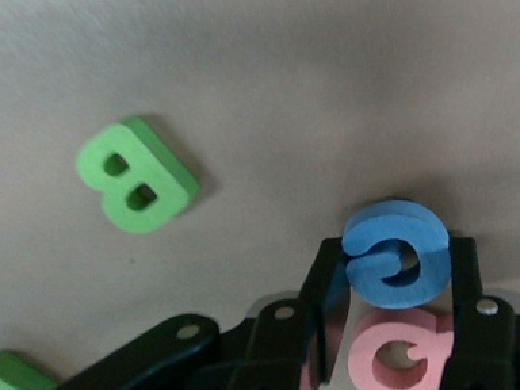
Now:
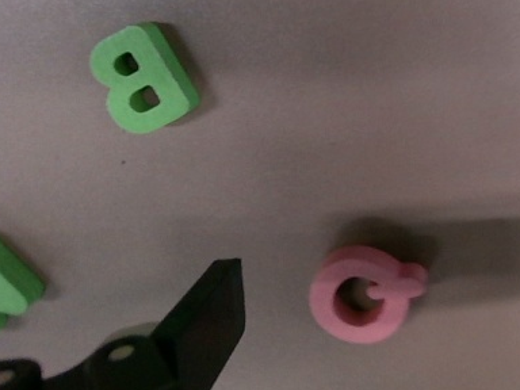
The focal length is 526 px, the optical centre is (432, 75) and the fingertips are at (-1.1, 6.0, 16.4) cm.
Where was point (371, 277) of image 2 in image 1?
[408, 339]
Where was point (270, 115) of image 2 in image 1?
[276, 187]
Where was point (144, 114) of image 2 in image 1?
[143, 212]
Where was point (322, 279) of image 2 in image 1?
[359, 349]
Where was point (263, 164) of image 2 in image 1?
[278, 238]
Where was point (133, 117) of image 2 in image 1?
[133, 216]
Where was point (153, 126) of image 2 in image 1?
[156, 223]
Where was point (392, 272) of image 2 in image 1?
[429, 329]
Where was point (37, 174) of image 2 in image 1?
[45, 287]
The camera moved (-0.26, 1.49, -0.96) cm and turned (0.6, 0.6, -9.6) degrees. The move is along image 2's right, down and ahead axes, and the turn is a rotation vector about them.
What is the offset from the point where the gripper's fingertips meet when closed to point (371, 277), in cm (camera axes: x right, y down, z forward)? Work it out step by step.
Match in image 1: (408, 339)
Lens distortion: small
Corrected for the turn = (408, 339) rotated by (-0.6, -0.6, 9.6) degrees = (358, 338)
Parallax in y = 338 - 277 = 61 px
Pixels from centre = 338 - 75 = 263 px
Depth = (focal length · move down - pixels from centre · move ahead) / parallax = (526 · 1.49 - 263 · (-0.96)) / 61 = (783.74 - (-252.48)) / 61 = 1036.22 / 61 = 17.0 cm
Right of the camera = (x - centre x) · depth / focal length = (371 - 432) · 17.0 / 526 = -2.0 cm
Down from the camera = (y - centre y) · depth / focal length = (277 - 75) · 17.0 / 526 = 6.5 cm
Offset = (right, down, depth) - fingertips = (-2.0, 6.5, 17.0) - (-1.1, 6.0, 16.4) = (-0.9, 0.5, 0.6) cm
Would closing now pinch that exact spot? maybe
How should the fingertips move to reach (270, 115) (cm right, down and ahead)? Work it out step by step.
Match in image 1: (276, 187)
Lens distortion: small
Corrected for the turn = (276, 187) rotated by (-0.6, -0.6, 9.6) degrees = (253, 165)
Parallax in y = 165 - 115 = 50 px
Pixels from centre = 165 - 75 = 90 px
Depth = (focal length · move down - pixels from centre · move ahead) / parallax = (526 · 1.49 - 90 · (-0.96)) / 50 = (783.74 - (-86.4)) / 50 = 870.14 / 50 = 17.4 cm
Right of the camera = (x - centre x) · depth / focal length = (270 - 432) · 17.4 / 526 = -5.4 cm
Down from the camera = (y - centre y) · depth / focal length = (115 - 75) · 17.4 / 526 = 1.3 cm
Offset = (right, down, depth) - fingertips = (-5.4, 1.3, 17.4) - (-1.1, 6.0, 16.4) = (-4.3, -4.7, 1.0) cm
Would closing now pinch that exact spot? no
